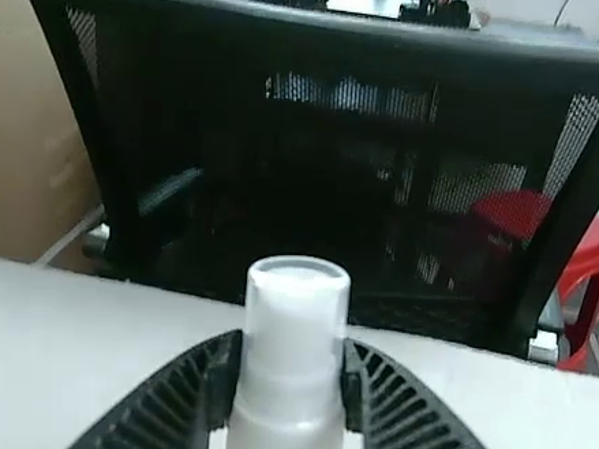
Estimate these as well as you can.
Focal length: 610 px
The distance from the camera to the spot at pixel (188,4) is 37.8 centimetres.
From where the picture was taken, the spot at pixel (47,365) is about 37.0 centimetres away.
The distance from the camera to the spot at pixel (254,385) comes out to 12.9 centimetres.
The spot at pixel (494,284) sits 54.9 centimetres from the camera.
